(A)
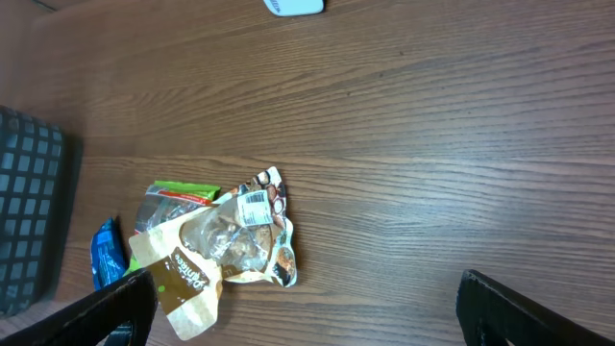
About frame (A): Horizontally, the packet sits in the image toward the left.
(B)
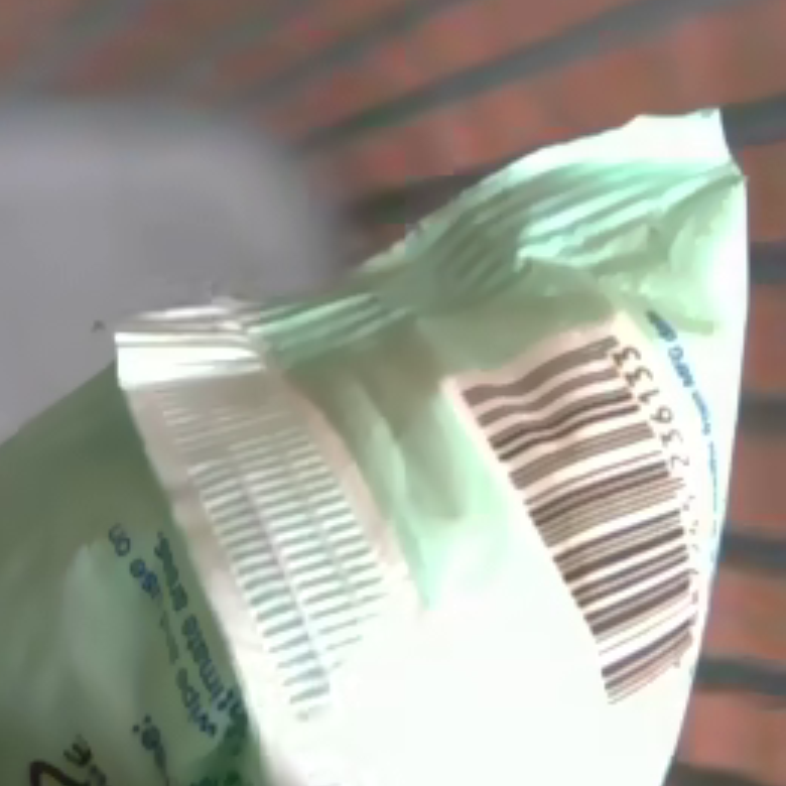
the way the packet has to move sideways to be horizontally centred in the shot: right.
